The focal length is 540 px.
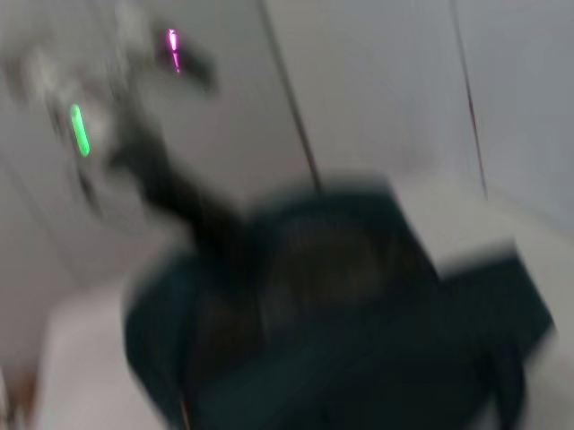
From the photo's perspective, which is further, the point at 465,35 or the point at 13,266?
the point at 13,266

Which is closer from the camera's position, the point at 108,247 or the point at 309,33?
the point at 309,33

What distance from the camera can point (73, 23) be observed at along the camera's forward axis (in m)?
1.253

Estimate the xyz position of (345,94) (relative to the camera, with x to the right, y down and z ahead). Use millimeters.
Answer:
(90, -211, 933)

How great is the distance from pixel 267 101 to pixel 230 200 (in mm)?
283

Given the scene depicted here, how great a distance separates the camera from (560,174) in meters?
0.550

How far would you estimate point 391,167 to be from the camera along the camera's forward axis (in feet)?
2.953

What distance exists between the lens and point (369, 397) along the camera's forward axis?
1.114 feet

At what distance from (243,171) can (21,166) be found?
55.1 cm

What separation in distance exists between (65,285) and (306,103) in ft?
2.872

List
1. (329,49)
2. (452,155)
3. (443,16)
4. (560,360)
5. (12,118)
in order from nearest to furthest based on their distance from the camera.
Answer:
(560,360)
(443,16)
(452,155)
(329,49)
(12,118)

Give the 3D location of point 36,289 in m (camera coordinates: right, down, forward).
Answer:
(-0.707, 0.201, 1.510)

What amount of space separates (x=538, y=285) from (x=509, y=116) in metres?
0.182

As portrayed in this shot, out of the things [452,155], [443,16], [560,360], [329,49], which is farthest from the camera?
[329,49]

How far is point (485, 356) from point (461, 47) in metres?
0.363

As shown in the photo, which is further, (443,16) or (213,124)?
(213,124)

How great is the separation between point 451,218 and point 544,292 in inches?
8.86

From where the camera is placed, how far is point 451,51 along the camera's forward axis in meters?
0.612

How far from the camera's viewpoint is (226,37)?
1306 millimetres

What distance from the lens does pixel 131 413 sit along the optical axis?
593 mm

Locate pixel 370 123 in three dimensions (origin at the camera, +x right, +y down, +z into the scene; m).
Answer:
(0.128, -0.155, 0.893)

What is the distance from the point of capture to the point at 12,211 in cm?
140.8

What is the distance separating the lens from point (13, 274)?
1479 millimetres
